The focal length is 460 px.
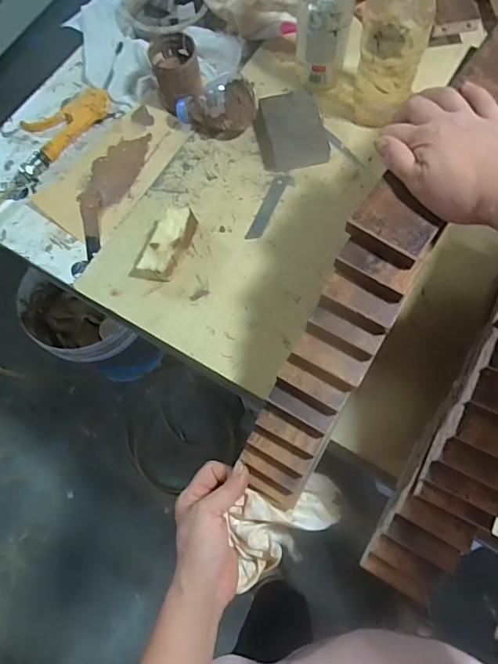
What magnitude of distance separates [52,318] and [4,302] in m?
0.364

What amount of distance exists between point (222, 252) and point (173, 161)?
0.496 feet

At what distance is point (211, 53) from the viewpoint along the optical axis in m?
0.658

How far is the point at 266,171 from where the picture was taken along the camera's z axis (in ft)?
1.914

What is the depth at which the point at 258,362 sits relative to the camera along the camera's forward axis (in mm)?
498

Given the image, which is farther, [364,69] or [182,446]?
[182,446]

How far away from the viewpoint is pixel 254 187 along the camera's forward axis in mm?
576

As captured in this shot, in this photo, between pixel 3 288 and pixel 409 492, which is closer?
pixel 409 492

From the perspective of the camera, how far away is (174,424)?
1367 mm

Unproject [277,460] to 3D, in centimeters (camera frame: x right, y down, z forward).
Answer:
(2.6, 11.7, 42.1)

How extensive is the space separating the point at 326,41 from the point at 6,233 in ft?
1.508

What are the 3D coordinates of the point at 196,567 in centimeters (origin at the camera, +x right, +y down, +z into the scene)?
(-4.4, 19.7, 38.7)

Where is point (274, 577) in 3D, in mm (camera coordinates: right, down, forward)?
(65, 628, 1180)

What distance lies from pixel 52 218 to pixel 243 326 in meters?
0.289

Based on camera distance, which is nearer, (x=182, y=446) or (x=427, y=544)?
(x=427, y=544)

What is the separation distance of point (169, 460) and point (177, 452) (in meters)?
0.031

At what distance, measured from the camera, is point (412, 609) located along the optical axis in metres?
1.085

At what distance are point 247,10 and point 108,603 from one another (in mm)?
1335

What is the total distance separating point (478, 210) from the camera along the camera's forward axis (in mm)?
324

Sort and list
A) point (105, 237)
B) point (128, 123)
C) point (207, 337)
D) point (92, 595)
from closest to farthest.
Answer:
point (207, 337) → point (105, 237) → point (128, 123) → point (92, 595)

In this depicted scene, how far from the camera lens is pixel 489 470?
349mm

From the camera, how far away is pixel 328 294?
37.2cm

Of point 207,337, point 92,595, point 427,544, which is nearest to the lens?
point 427,544
